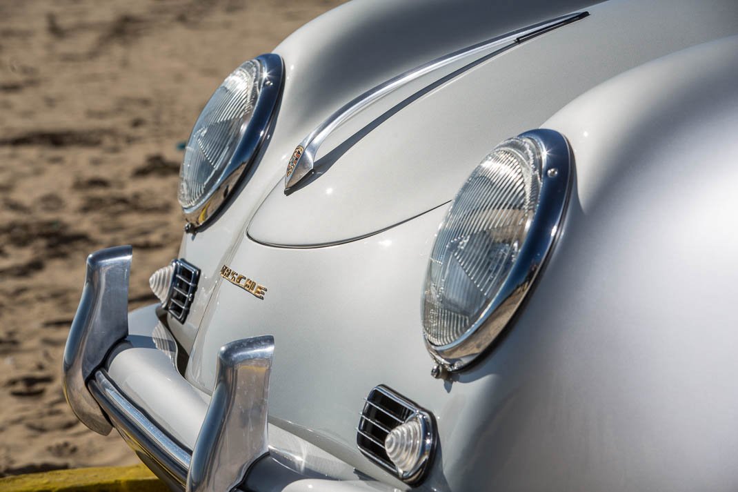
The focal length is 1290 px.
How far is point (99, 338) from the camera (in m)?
1.224
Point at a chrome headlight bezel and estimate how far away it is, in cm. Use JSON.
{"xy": [523, 260], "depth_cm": 94.5}
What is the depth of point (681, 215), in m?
0.940
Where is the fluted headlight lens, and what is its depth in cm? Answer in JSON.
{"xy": [493, 243], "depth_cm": 97.1}
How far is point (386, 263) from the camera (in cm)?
108.6
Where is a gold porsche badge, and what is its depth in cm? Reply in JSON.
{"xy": [243, 282], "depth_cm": 119.2}
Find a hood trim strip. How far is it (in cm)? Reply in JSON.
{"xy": [401, 81], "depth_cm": 132.0}
